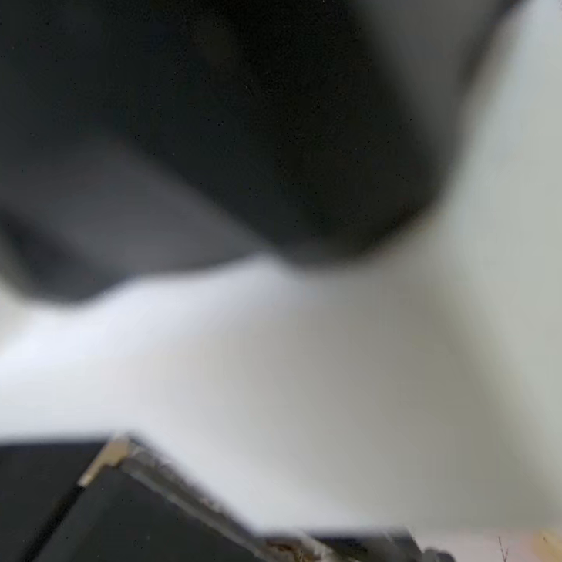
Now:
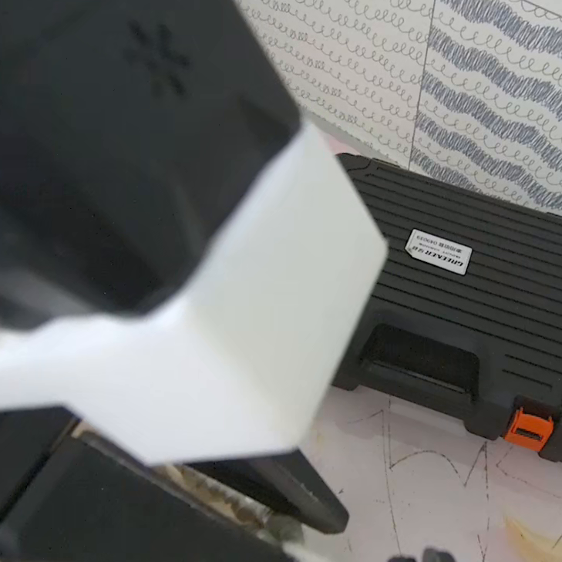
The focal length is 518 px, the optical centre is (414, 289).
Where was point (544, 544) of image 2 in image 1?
out of view
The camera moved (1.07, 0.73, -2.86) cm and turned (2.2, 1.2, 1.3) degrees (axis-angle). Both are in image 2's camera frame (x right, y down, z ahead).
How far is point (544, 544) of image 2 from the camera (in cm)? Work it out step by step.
Same point in image 1: out of view, so can't triangulate
Estimated depth ≈ 46.8 cm
